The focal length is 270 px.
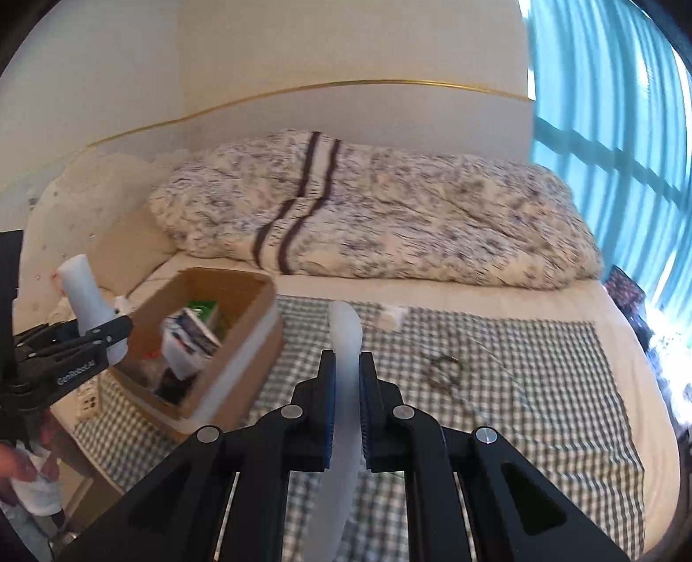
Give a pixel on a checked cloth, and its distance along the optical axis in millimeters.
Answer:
(544, 390), 352 millimeters

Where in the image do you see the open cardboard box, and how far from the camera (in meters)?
[241, 346], 0.346 meters

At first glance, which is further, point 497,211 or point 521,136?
point 521,136

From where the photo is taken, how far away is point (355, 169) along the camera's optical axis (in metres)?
1.003

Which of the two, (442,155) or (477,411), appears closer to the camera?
(477,411)

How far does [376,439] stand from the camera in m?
0.071

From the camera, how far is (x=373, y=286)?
2.167 ft

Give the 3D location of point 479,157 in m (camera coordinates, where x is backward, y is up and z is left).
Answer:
(-0.868, 0.474, -0.506)

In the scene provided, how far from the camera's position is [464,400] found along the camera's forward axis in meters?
0.366

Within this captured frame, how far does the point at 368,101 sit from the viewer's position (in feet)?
3.672

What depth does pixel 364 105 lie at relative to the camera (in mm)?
1134

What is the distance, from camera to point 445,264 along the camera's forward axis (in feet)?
2.031

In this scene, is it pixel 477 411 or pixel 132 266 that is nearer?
pixel 477 411

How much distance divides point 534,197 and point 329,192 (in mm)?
708

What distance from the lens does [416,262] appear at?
0.637m

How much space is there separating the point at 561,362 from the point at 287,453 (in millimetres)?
554

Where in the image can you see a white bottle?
[89, 297]

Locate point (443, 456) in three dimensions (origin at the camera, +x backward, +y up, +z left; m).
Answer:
(-0.057, -0.045, -0.026)

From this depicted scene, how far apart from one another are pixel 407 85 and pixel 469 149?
43.5 centimetres

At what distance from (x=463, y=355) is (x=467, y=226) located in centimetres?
40.9
